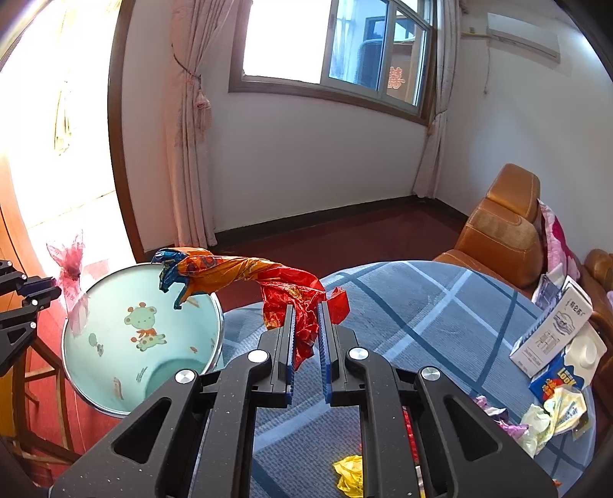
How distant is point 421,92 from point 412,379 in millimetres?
2449

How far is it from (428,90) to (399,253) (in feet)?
5.307

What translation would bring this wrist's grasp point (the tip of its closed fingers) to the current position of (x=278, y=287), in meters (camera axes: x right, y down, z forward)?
(-0.016, -0.015, 0.008)

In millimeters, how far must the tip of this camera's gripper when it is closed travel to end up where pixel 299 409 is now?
94

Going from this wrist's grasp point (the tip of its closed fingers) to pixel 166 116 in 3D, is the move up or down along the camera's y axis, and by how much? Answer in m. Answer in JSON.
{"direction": "up", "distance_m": 0.590}

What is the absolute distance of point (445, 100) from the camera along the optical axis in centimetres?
161.0

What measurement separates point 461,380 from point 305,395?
17.1 cm

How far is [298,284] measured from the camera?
141mm

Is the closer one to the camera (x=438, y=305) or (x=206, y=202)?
(x=438, y=305)

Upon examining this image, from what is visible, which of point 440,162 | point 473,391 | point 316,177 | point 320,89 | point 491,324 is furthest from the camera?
point 440,162

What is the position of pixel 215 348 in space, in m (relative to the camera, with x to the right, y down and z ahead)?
(-0.085, 0.094, 0.205)

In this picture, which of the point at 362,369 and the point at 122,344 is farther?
the point at 122,344

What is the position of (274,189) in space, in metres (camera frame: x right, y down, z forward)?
(-0.168, -0.362, 1.343)

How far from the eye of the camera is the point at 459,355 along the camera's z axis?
0.211 meters

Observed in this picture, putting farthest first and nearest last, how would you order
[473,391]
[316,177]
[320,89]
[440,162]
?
1. [440,162]
2. [316,177]
3. [320,89]
4. [473,391]

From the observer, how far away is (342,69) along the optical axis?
1.190m

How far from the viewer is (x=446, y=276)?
321mm

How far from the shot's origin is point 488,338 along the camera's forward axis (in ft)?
0.751

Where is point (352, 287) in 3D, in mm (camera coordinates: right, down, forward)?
(59, 44, 279)

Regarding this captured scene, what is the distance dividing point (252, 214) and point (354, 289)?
3.814 feet

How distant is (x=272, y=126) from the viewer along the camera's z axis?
3.653ft

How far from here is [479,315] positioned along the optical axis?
0.856ft

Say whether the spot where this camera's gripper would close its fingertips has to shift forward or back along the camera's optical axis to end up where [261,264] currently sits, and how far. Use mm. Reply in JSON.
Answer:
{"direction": "forward", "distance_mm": 21}

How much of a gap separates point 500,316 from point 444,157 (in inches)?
92.39

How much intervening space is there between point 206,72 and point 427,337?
117.3 centimetres

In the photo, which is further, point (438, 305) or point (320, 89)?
point (320, 89)

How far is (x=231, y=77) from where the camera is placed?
83.5 centimetres
